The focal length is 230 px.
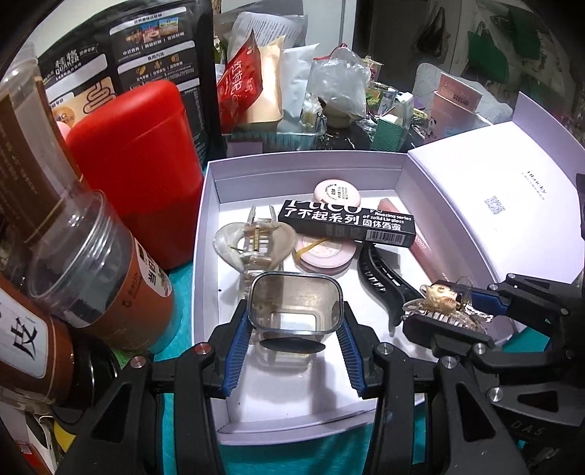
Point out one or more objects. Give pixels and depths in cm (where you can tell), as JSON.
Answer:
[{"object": "black lip-gloss carton", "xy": [347, 223], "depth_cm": 17.7}, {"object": "clear square container", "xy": [294, 305]}, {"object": "black oat pouch", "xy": [121, 43]}, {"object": "black hair clip", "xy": [380, 278], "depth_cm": 17.1}, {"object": "red canister", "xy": [138, 171], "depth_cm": 11.5}, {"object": "white box", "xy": [256, 428], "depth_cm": 9.9}]

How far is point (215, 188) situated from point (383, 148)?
0.874ft

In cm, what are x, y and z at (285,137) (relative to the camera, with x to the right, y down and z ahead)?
(-0.7, -14.9, 27.8)

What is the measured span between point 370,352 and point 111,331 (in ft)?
0.475

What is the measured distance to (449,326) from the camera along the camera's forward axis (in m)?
0.090

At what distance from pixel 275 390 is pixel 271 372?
0.045 ft

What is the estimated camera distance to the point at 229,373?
0.071 m

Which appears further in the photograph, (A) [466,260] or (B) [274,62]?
(B) [274,62]

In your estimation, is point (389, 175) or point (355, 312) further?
point (389, 175)

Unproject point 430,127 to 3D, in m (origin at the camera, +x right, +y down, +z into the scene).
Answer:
(0.259, -0.222, 0.314)

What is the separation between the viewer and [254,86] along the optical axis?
0.688 feet

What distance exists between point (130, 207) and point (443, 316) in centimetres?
20.7

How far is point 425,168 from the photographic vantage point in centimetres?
20.1

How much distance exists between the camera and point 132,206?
125 mm

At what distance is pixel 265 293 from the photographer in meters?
0.110

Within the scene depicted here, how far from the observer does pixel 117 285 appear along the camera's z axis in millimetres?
98

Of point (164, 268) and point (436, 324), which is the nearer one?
point (436, 324)

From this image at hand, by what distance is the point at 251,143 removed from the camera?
275mm
